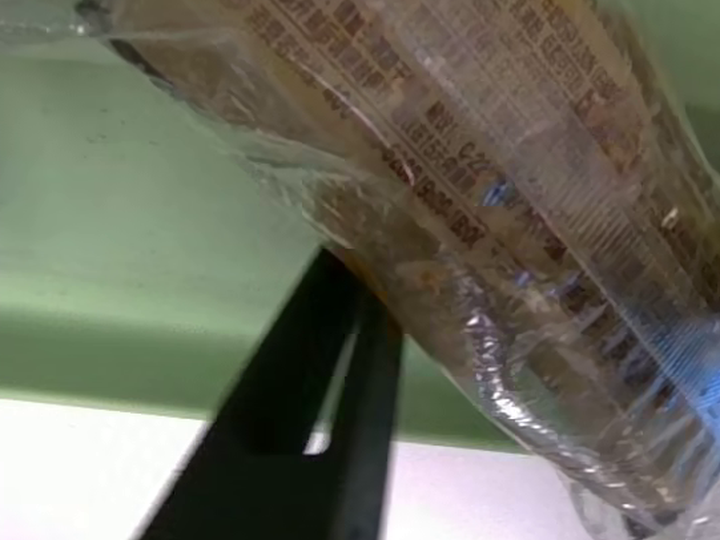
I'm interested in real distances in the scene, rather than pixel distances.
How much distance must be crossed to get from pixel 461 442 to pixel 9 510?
11.1 cm

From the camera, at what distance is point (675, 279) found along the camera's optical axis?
0.313ft

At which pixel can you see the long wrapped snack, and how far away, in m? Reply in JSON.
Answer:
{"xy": [462, 136], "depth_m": 0.079}

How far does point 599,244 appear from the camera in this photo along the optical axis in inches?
3.50

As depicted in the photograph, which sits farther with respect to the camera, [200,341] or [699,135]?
[200,341]

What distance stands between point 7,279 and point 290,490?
0.082 m

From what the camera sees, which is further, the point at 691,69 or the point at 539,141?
the point at 691,69

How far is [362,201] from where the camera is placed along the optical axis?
0.083m

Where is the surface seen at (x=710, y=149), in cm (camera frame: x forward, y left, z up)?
(11.4, -4.9, 1.7)

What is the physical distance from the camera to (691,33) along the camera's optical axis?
0.331 feet

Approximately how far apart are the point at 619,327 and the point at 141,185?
0.233 feet

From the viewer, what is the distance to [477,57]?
7.6 centimetres

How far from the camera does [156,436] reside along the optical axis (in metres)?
0.184

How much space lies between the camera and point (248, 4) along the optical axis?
0.072m

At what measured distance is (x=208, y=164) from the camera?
0.410 ft

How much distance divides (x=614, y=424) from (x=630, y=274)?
0.073 ft

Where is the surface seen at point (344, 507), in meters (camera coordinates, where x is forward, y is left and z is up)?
(0.083, 0.001, -0.022)

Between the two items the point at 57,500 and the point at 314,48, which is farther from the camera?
the point at 57,500
